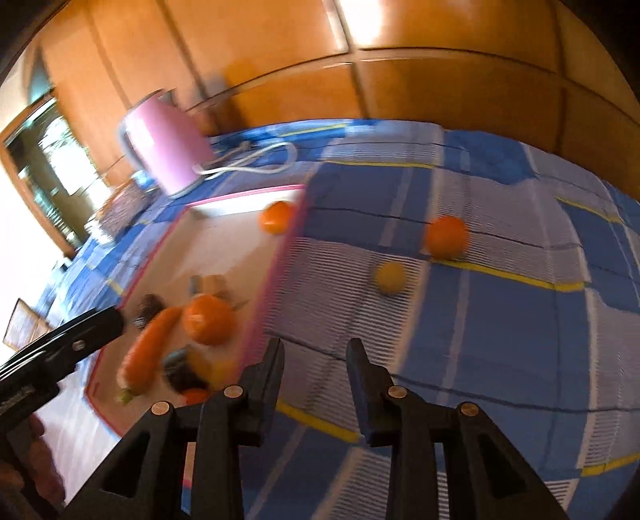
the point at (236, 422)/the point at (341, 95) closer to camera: the point at (236, 422)
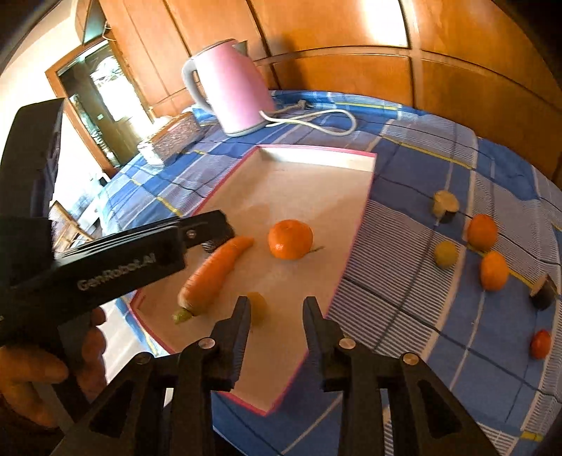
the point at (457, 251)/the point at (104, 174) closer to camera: the point at (457, 251)
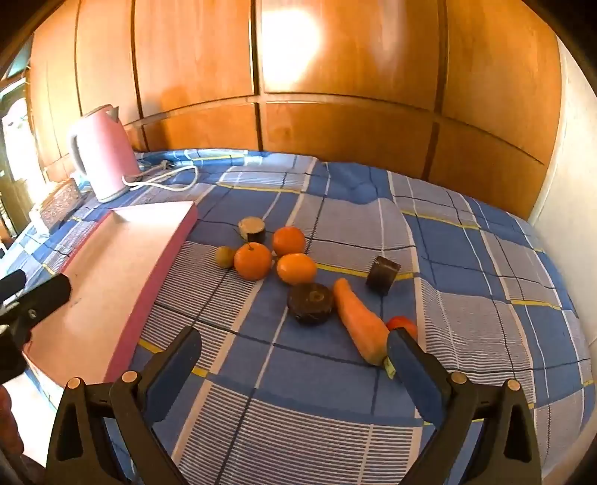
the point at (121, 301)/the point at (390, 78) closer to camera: the point at (121, 301)
